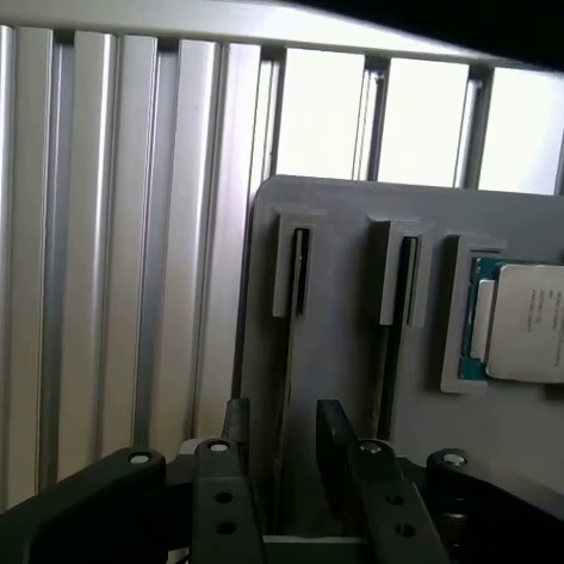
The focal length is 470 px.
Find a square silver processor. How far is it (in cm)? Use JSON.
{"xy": [547, 307], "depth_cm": 16.5}
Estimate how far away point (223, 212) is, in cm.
18.3
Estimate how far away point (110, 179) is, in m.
0.184
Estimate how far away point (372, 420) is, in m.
0.183
